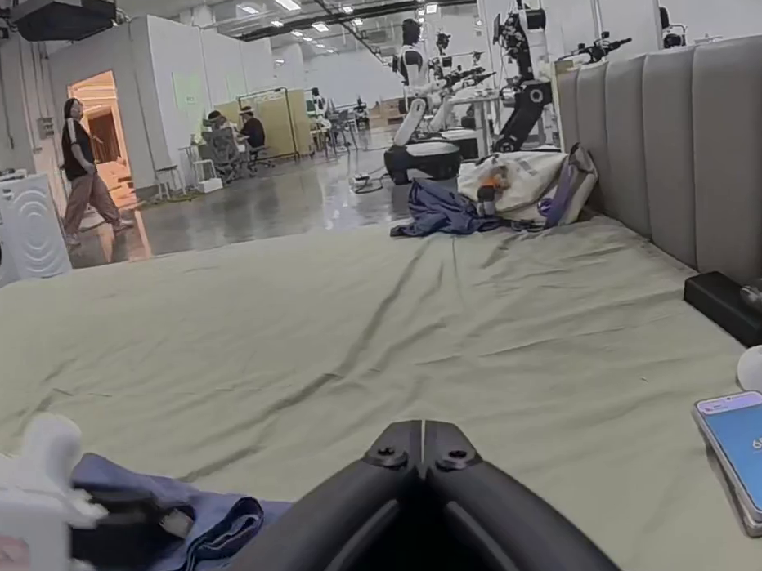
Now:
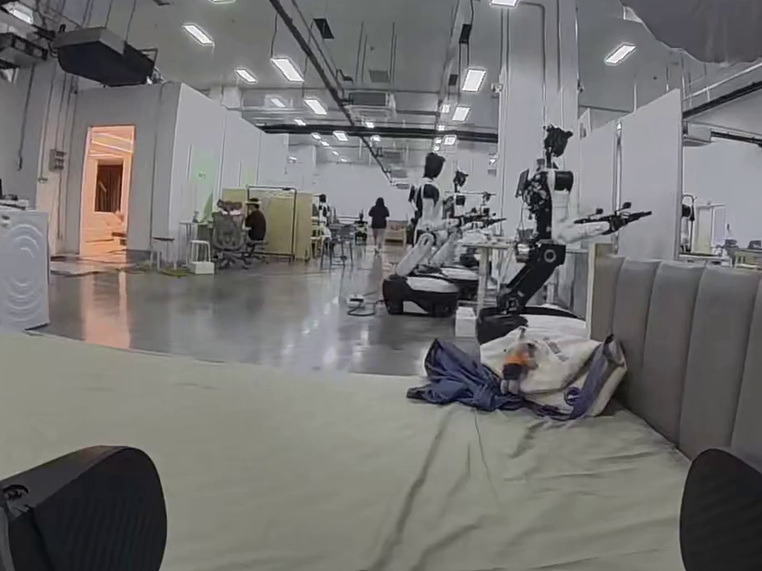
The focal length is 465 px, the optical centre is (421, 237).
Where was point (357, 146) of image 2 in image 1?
[340, 34]
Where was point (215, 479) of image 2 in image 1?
[208, 332]
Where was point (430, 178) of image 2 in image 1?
[410, 45]
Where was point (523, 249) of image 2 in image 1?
[509, 93]
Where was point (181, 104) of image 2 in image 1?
[152, 35]
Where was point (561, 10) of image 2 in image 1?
out of view
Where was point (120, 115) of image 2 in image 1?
[95, 65]
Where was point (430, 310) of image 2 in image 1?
[434, 174]
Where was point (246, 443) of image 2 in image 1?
[238, 299]
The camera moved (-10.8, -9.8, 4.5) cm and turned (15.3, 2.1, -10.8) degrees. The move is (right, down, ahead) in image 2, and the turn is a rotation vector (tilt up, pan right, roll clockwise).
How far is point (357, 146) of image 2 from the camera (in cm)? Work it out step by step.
In image 1: (340, 34)
Lens distortion: too large to triangulate
Estimated depth ≈ 803.1 cm
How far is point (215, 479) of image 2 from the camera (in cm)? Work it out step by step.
In image 1: (208, 332)
Lens distortion: too large to triangulate
Estimated depth ≈ 59.7 cm
